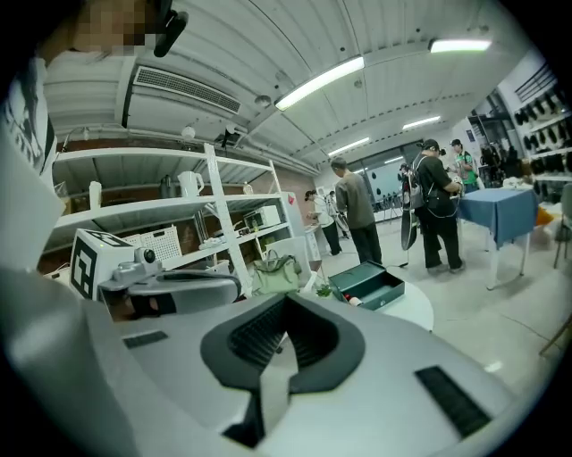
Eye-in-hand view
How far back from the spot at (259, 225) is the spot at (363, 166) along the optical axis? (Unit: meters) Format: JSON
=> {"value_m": 2.65}
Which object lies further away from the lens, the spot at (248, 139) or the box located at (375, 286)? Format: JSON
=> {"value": "spot at (248, 139)"}
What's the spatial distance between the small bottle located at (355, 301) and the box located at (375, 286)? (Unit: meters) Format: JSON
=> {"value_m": 0.16}
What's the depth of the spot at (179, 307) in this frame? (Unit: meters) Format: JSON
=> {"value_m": 0.09}
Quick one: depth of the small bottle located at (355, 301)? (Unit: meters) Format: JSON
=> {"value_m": 0.43}
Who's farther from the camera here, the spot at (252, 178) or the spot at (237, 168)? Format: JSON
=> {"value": "spot at (252, 178)"}
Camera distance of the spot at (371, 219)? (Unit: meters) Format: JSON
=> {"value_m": 1.34}
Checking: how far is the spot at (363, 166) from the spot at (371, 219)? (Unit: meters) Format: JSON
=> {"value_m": 4.10}
